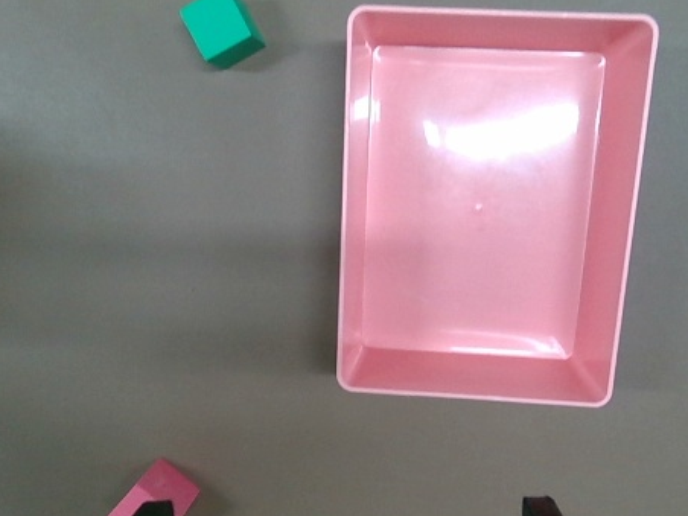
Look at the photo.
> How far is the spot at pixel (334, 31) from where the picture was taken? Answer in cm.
57.0 cm
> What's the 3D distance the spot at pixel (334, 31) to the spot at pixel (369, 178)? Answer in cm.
14.1 cm
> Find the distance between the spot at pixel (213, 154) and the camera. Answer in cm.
60.6 cm
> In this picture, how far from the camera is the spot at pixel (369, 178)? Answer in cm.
58.7 cm
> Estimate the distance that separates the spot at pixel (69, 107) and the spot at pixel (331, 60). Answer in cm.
27.0 cm
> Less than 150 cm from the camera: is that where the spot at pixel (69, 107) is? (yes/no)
Yes
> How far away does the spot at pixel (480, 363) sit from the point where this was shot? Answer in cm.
57.5 cm
